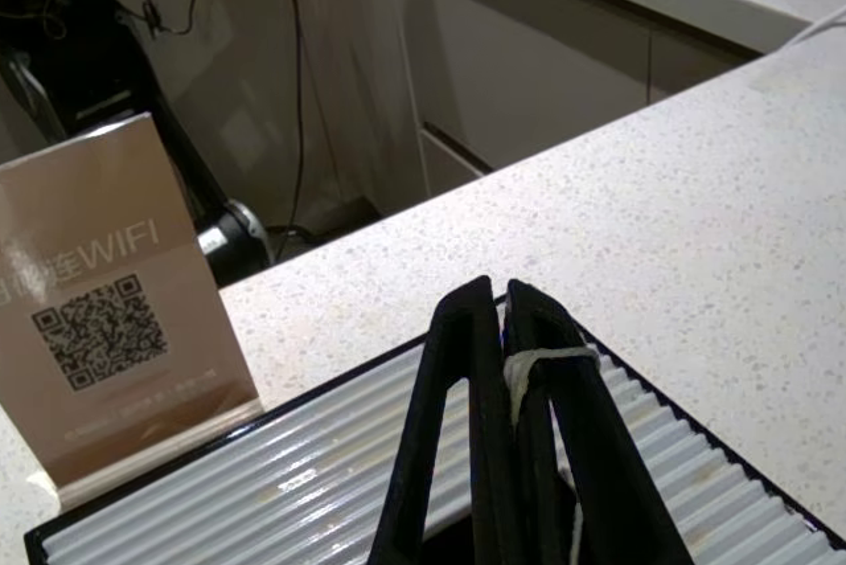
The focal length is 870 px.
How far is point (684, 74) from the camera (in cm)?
81.7
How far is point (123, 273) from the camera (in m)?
0.351
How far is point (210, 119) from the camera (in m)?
1.641
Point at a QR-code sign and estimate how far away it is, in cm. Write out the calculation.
Location: (103, 335)
Endpoints: (51, 354), (152, 311)
Size in pixels = √((152 − 51)² + (354 − 311)²) = 110 px
True size ≈ 4.4 cm
Depth = focal length × true size / size in pixels = 870 × 4.4 / 110 = 34.8 cm
